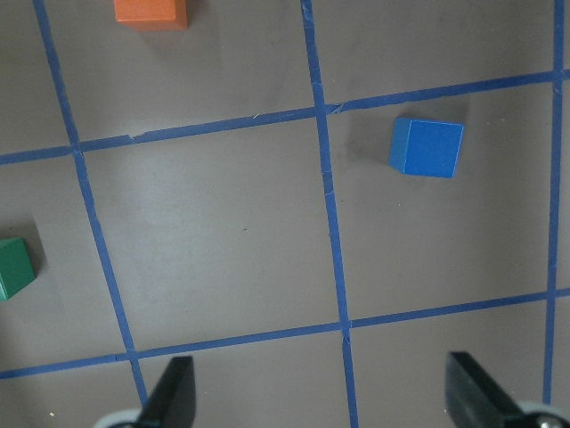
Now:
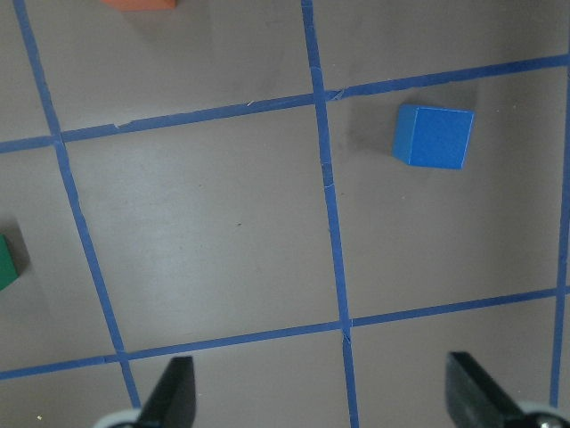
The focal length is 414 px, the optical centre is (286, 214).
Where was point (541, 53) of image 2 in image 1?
[527, 69]
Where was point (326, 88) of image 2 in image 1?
[326, 102]
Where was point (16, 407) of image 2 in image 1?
[30, 404]
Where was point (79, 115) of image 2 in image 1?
[97, 126]
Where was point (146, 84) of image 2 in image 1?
[159, 98]
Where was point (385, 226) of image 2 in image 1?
[382, 232]
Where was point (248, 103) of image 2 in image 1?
[254, 116]
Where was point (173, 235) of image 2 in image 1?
[182, 239]
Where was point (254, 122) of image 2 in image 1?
[259, 134]
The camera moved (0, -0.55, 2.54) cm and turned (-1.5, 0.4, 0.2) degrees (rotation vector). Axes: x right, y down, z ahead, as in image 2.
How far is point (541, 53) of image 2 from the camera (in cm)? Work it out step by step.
Match in image 1: (527, 69)
Lens distortion: small
With the camera's turn undone = (527, 69) rotated by (1.5, -0.4, -0.2) degrees = (525, 56)
Parallax in x = 525 - 541 = -16 px
Pixels from centre = 525 - 286 = 239 px
Depth = (focal length · move right - pixels from centre · move ahead) / parallax = (414 · 0 - 239 · 2.54) / (-16) = (0 - 607.06) / (-16) = -607.06 / (-16) = 37.9 cm
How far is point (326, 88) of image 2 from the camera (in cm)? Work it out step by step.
Match in image 1: (326, 102)
Lens distortion: small
With the camera's turn undone = (326, 102) rotated by (1.5, -0.4, -0.2) degrees = (323, 90)
Parallax in x = 323 - 326 = -3 px, too small to triangulate
Depth by eye ≈ 37.8 cm
